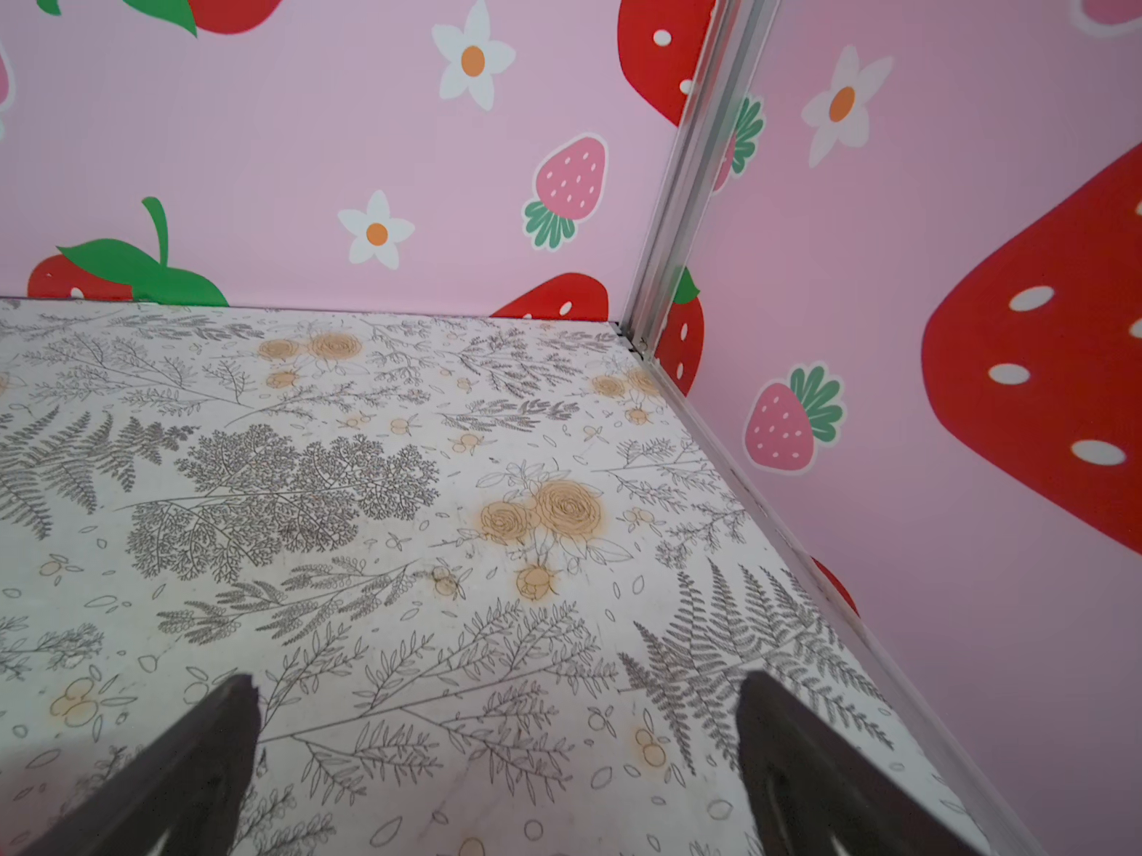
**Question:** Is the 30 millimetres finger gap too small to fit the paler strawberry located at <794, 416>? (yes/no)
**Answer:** Yes

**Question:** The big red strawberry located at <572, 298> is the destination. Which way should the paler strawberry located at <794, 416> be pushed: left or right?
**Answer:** Left

